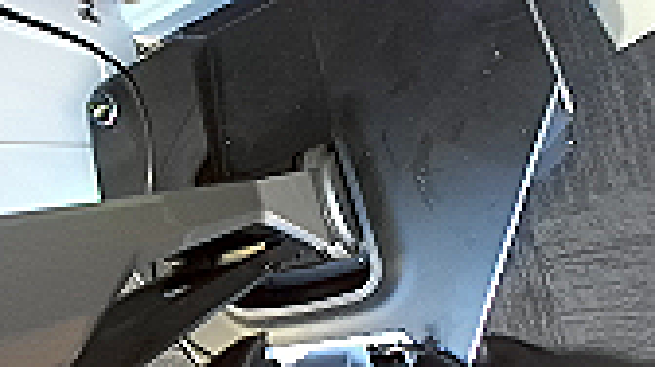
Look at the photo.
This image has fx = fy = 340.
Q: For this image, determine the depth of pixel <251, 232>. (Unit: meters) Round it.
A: Depth: 0.28 m.
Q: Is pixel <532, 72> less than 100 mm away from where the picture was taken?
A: No.
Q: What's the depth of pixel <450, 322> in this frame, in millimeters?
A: Depth: 372 mm.
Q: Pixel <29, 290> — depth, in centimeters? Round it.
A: Looks like 11 cm.
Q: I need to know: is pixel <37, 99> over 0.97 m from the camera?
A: No.
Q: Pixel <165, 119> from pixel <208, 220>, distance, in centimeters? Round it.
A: About 38 cm apart.
